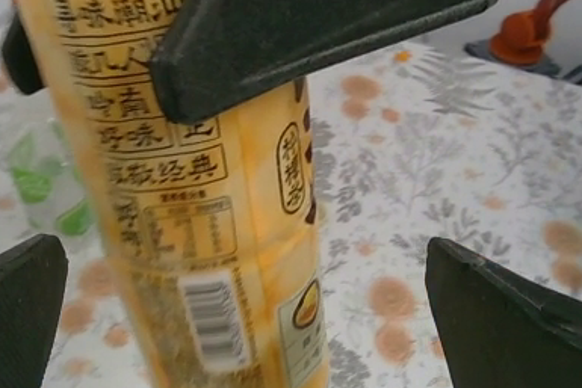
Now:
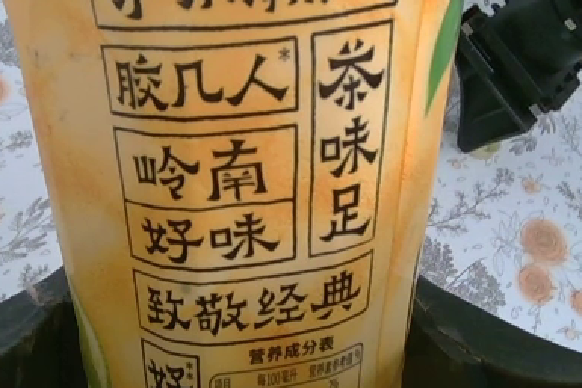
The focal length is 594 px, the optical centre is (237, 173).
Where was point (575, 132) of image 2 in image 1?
[393, 184]
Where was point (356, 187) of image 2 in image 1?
moved
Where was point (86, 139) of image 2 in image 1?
moved
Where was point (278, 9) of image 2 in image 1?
moved
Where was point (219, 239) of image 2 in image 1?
moved
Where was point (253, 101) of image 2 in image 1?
moved
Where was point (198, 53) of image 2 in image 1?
moved
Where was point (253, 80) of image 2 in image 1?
moved
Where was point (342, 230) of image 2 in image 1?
moved
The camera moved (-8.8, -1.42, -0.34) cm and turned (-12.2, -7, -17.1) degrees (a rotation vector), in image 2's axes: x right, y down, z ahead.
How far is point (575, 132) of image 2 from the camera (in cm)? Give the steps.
Same point in image 1: (393, 184)
Lens distortion: small
Without the rotation = (393, 184) rotated by (12.2, 7, 17.1) degrees = (483, 115)
Parallax in x = 483 - 575 = -92 px
Pixels from centre = 483 - 237 = 246 px
Depth = (focal length * move right - pixels from centre * move ahead) / parallax = (594 * (-8.8) - 246 * (-0.34)) / (-92) = (-5227.2 - (-83.64)) / (-92) = -5143.56 / (-92) = 55.9 cm
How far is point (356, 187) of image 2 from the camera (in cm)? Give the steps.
Same point in image 1: it moved, so can't triangulate
Depth ≈ 8.2 cm
